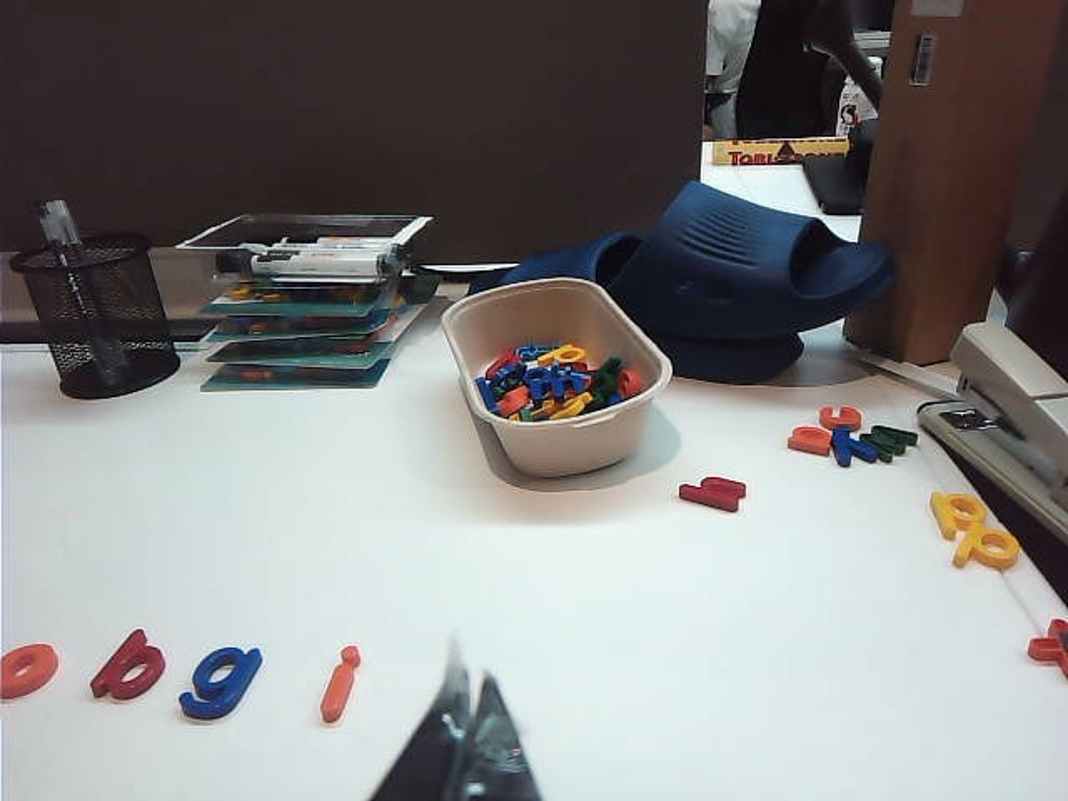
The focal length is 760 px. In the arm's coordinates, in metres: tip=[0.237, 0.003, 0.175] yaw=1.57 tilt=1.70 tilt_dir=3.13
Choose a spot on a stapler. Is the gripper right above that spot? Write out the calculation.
Stapler: at (1017, 392)
Where the gripper would land: below the picture
Error right in the picture ≈ 0.236 m
Error up in the picture ≈ 0.282 m
Picture right, in the arm's axes = (cos(yaw), sin(yaw)) = (cos(1.57), sin(1.57)) = (0.001, 1.000)
Picture up, in the arm's axes = (-sin(yaw), cos(yaw)) = (-1.000, 0.001)
Move = error right · picture right + error up · picture up = 0.236 · (0.001, 1.000) + 0.282 · (-1.000, 0.001) = (-0.282, 0.236) m
New position = tip + move = (0.237, 0.003) + (-0.282, 0.236) = (-0.045, 0.239) m
Length of the move = √((-0.282)² + 0.236²) = 0.368 m
Lined up (within 0.02 m)? 0.368 ≥ 0.02, so no
